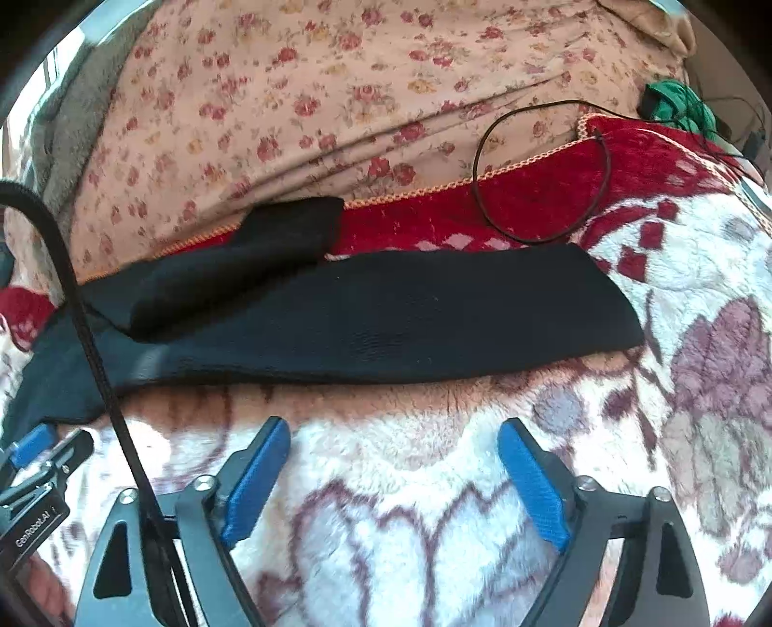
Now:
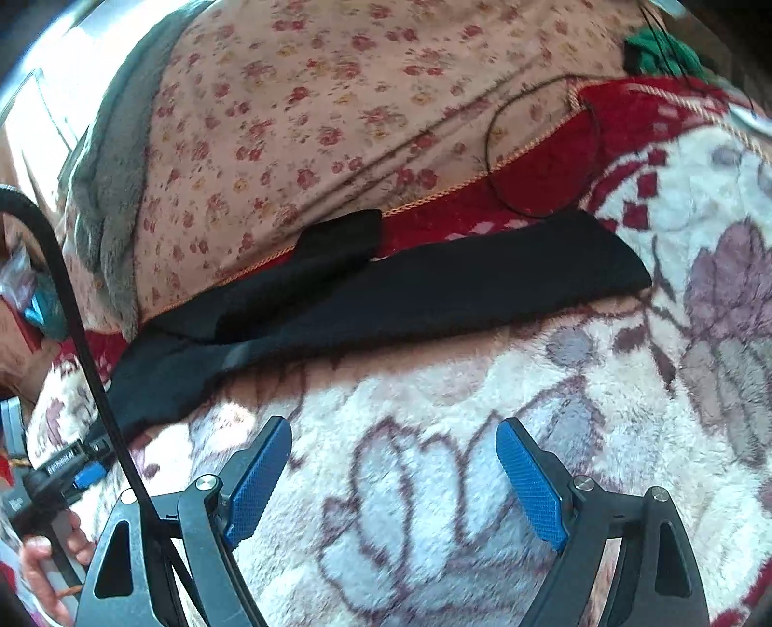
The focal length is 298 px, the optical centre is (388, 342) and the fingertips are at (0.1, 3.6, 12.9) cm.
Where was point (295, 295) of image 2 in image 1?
[229, 287]
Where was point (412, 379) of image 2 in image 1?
[368, 432]
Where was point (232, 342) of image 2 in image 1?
[147, 340]
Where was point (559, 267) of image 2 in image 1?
[554, 312]
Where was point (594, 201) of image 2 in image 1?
[589, 238]
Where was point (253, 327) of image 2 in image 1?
[171, 323]
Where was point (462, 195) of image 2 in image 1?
[439, 200]
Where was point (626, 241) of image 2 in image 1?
[621, 290]
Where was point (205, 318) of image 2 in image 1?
[120, 300]
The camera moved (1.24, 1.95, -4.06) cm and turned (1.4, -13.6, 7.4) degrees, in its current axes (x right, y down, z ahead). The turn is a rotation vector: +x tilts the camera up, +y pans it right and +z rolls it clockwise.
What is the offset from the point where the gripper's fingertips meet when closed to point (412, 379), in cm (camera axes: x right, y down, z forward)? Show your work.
Same point in image 1: (368, 432)
Lens distortion: small
With the camera's turn undone = (368, 432) rotated by (-1.4, 13.6, -7.4) degrees = (452, 439)
Disparity in y = 439 - 379 = 60 px
Pixels from centre = 439 - 342 = 97 px
Depth = (focal length * move down - pixels from centre * move ahead) / disparity = (298 * 1.95 - 97 * (-4.06)) / 60 = (581.1 - (-393.82)) / 60 = 974.92 / 60 = 16.2 cm
Right of the camera = (x - centre x) * depth / focal length = (412 - 388) * 16.2 / 298 = 1.3 cm
Down from the camera = (y - centre y) * depth / focal length = (379 - 342) * 16.2 / 298 = 2.0 cm
From the fingertips = (right, down, depth) - fingertips = (1.3, 2.0, 16.2) - (0.1, 3.6, 12.9) = (1.2, -1.6, 3.3) cm
Would the fingertips close on that exact spot? no
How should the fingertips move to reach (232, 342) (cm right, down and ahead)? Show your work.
Same point in image 1: (147, 340)
Lens distortion: too large to triangulate
Depth by eye: about 21.9 cm
Right of the camera: about -12.7 cm
Down from the camera: about 0.0 cm
From the fingertips = (right, down, depth) - fingertips = (-12.7, 0.0, 21.9) - (0.1, 3.6, 12.9) = (-12.8, -3.6, 9.0) cm
Would the fingertips close on that exact spot? no
